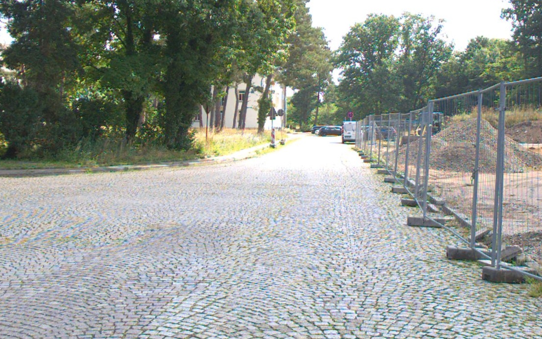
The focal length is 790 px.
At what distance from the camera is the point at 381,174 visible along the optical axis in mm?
25420

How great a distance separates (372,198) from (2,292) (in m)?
11.2

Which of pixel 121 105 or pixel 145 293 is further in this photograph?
pixel 121 105

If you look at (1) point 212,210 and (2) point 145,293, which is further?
(1) point 212,210

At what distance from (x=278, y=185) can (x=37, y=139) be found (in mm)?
15195

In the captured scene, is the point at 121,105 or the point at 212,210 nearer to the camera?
the point at 212,210

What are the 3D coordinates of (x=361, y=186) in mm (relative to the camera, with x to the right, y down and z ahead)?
(2384, 414, 20775)

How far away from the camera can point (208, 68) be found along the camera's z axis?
117 feet

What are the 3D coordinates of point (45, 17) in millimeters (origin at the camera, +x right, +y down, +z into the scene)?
(-10040, -6444, 34996)

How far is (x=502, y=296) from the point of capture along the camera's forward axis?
7.33 metres

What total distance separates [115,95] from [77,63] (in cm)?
647

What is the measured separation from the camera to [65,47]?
32.6 meters

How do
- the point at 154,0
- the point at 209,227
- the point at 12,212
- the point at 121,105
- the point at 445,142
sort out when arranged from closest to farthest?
the point at 209,227
the point at 12,212
the point at 154,0
the point at 121,105
the point at 445,142

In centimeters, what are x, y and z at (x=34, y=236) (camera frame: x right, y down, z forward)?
(-330, 88, 1115)

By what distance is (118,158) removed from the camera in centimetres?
3197

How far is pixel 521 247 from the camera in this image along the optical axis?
9.47m

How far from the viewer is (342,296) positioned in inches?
283

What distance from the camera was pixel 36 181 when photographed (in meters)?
22.4

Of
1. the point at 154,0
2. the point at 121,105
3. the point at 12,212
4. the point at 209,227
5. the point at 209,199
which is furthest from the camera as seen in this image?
the point at 121,105

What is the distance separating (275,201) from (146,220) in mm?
3742

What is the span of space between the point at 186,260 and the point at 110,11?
1130 inches

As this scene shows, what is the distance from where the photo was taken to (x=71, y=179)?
2314 cm

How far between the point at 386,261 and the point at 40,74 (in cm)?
2705
